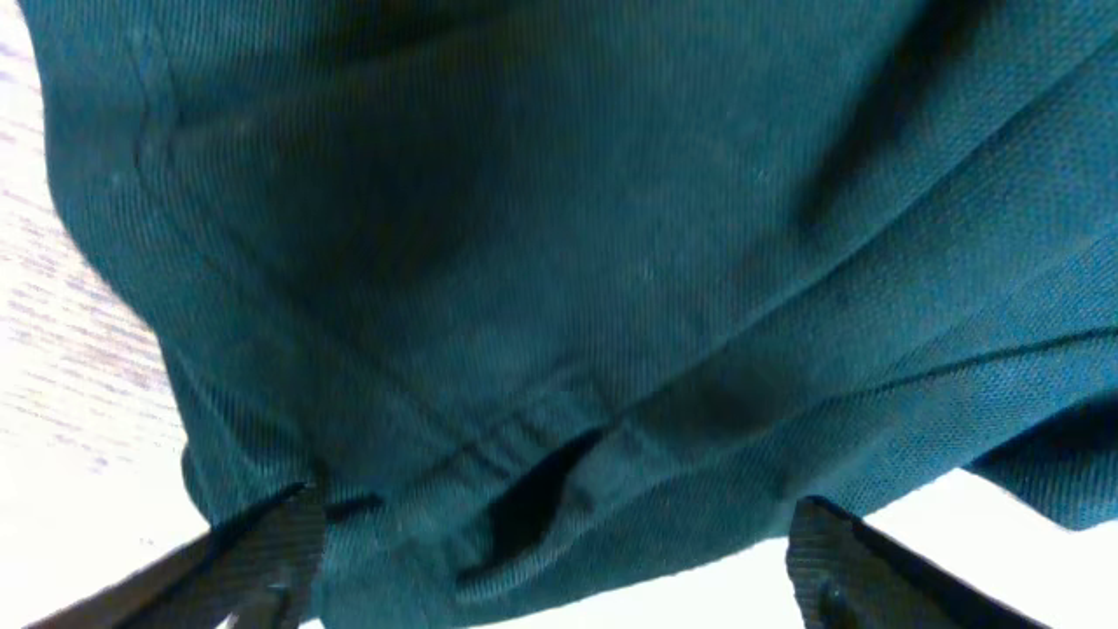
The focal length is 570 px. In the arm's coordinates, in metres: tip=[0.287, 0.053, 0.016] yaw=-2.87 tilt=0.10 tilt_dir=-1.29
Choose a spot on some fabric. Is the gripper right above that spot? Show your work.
Fabric: at (596, 271)
Spot straight below the gripper: (557, 484)
Gap right in the picture ≈ 0.006 m
Gap up in the picture ≈ 0.040 m
Picture right, in the arm's axes = (cos(yaw), sin(yaw)) = (cos(-2.87), sin(-2.87)) = (-0.963, -0.268)
Picture up, in the arm's axes = (-sin(yaw), cos(yaw)) = (0.268, -0.963)
Move = gap right × picture right + gap up × picture up = 0.006 × (-0.963, -0.268) + 0.040 × (0.268, -0.963) = (0.005, -0.040) m
New position = tip + move = (0.287, 0.053) + (0.005, -0.040) = (0.292, 0.013) m
Length of the move = √(0.005² + (-0.040)²) = 0.040 m
Lined up (within 0.02 m)? 0.040 ≥ 0.02, so no
